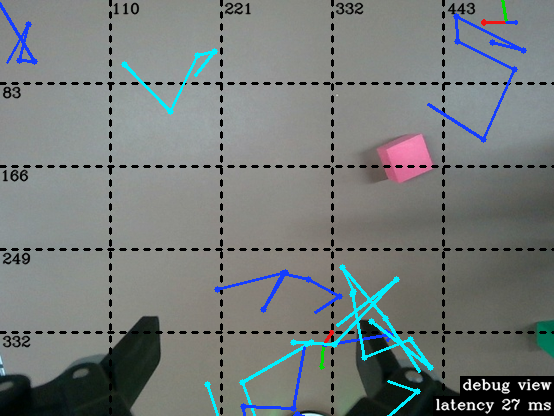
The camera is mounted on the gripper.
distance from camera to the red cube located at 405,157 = 527 millimetres
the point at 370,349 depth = 127 millimetres
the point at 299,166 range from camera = 597 millimetres
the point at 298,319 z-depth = 659 millimetres
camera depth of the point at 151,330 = 142 millimetres
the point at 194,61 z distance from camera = 567 millimetres
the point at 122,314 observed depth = 674 millimetres
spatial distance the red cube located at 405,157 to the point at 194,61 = 385 millimetres
